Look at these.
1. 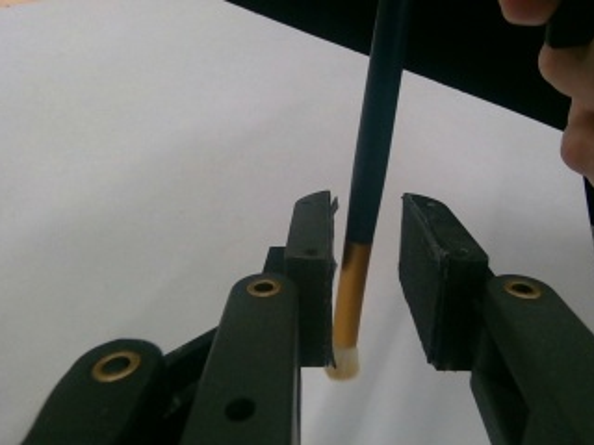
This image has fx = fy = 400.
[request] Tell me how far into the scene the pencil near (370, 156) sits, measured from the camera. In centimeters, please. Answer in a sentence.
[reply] Along the camera's viewing axis, the pencil near (370, 156) is 9.4 centimetres out.
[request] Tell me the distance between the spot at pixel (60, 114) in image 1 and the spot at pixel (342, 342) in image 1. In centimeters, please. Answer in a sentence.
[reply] Taking depth into account, the spot at pixel (60, 114) in image 1 and the spot at pixel (342, 342) in image 1 are 23.7 centimetres apart.
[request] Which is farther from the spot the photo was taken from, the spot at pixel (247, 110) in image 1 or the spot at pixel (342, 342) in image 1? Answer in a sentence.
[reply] Of the spot at pixel (247, 110) in image 1 and the spot at pixel (342, 342) in image 1, the more remote from the camera is the spot at pixel (247, 110) in image 1.
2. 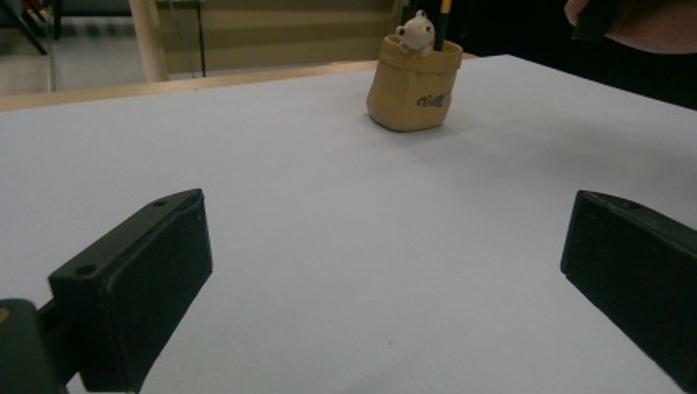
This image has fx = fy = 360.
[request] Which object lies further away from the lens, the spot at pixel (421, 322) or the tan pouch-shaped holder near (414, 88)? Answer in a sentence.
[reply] When the spot at pixel (421, 322) and the tan pouch-shaped holder near (414, 88) are compared by camera distance, the farther is the tan pouch-shaped holder near (414, 88).
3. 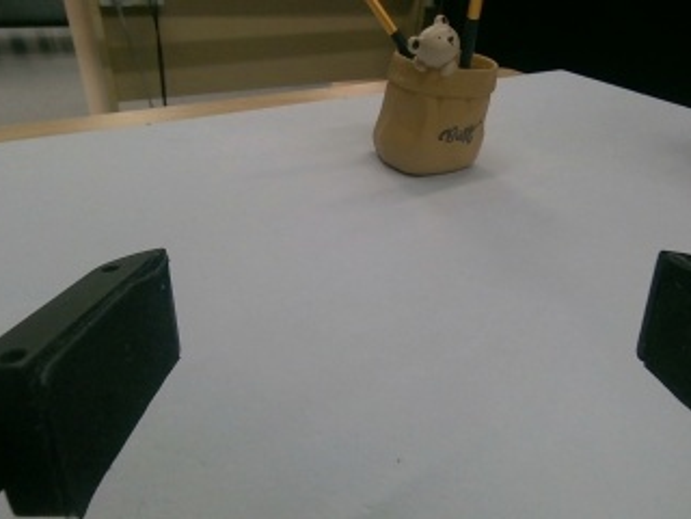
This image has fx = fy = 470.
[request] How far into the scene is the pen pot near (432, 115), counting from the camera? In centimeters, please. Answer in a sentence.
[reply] The pen pot near (432, 115) has a depth from the camera of 32.3 centimetres.
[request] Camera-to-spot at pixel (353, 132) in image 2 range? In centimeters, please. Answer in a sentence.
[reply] The image puts the spot at pixel (353, 132) in image 2 at a depth of 34.2 centimetres.
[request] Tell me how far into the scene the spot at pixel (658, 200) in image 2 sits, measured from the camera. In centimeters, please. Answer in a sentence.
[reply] The spot at pixel (658, 200) in image 2 sits 29.4 centimetres from the camera.
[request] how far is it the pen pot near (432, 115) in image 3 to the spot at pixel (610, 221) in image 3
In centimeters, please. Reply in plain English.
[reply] Straight-line distance, the pen pot near (432, 115) in image 3 to the spot at pixel (610, 221) in image 3: 14.2 centimetres.
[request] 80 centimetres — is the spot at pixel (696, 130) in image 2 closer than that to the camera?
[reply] Yes.
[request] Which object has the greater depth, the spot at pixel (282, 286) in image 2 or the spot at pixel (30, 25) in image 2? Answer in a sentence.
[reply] Comparing how far the spot at pixel (282, 286) in image 2 and the spot at pixel (30, 25) in image 2 are from the camera, the farther is the spot at pixel (30, 25) in image 2.
